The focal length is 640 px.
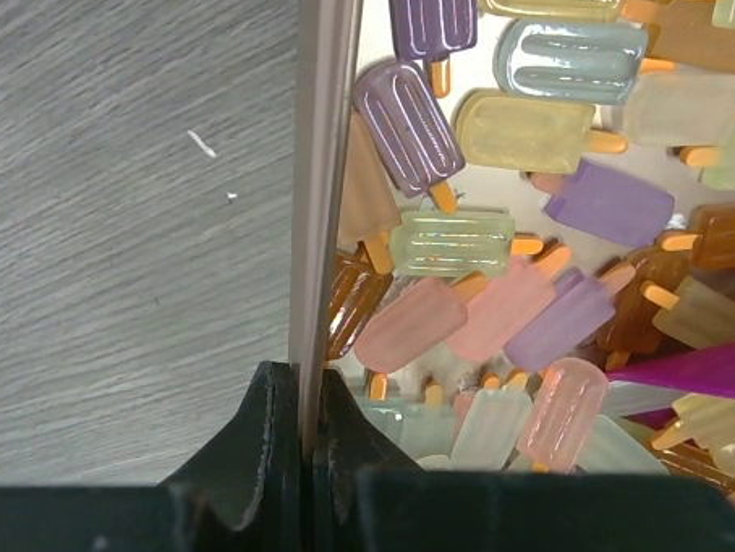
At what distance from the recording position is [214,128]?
18.7cm

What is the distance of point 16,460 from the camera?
0.860 ft

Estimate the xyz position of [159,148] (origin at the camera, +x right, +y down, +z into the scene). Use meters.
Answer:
(-0.064, -0.039, 0.192)

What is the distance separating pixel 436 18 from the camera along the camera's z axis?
151mm

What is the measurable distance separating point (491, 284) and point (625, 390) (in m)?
0.055

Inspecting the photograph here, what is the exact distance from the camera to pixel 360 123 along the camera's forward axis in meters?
0.162

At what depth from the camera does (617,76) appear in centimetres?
15.8

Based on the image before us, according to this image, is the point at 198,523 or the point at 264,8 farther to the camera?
the point at 264,8

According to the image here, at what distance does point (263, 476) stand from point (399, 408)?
0.124 m

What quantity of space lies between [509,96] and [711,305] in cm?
8.4

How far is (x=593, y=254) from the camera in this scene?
0.588 ft

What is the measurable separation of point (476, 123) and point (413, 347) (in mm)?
67

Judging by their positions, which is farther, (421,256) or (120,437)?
(120,437)

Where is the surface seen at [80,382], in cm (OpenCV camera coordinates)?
(-11.2, 4.2, 23.8)

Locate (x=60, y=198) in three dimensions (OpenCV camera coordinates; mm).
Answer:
(-102, -26, 204)

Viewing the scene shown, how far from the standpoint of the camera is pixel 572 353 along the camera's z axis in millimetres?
191

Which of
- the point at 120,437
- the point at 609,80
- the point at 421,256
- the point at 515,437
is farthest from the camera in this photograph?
the point at 120,437

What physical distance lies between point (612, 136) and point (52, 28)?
0.518ft

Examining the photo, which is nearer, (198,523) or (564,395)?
(198,523)

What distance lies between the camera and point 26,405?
0.810ft

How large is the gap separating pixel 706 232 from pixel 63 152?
0.623 ft

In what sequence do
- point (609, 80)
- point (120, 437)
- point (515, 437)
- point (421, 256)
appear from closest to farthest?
point (609, 80) < point (421, 256) < point (515, 437) < point (120, 437)

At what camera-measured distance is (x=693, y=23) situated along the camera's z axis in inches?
6.02
